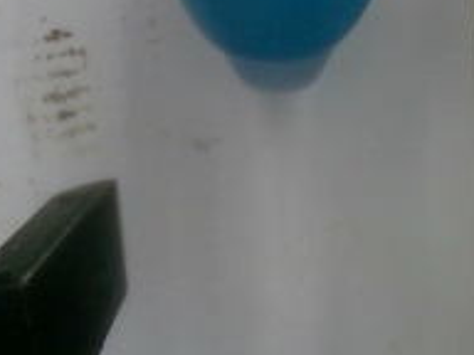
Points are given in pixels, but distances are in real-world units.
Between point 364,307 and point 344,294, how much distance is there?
1.4 centimetres

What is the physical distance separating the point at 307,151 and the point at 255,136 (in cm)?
3.1

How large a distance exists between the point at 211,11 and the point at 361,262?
0.753 ft

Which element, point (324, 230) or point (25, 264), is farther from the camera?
point (324, 230)

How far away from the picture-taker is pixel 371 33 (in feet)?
0.994

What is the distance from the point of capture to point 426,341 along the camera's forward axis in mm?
311

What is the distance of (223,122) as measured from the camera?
31.1cm

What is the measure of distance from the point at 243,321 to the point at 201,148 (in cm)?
10.5

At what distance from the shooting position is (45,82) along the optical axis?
12.40 inches

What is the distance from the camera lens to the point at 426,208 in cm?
30.7

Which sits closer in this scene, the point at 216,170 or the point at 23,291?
the point at 23,291

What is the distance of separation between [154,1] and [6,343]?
26.8cm

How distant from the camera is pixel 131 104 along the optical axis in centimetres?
31.3

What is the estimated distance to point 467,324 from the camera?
309 millimetres

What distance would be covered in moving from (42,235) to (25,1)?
0.272 m

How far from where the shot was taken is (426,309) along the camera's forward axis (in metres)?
0.310

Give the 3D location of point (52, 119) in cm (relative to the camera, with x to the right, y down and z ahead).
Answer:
(-10.6, -3.3, 31.6)

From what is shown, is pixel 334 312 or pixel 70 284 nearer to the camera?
pixel 70 284

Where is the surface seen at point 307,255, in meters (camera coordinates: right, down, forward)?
(0.041, 0.046, 0.312)

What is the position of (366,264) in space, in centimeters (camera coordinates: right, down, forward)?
(7.6, 5.2, 31.0)

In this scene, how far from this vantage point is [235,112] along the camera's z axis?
310 millimetres
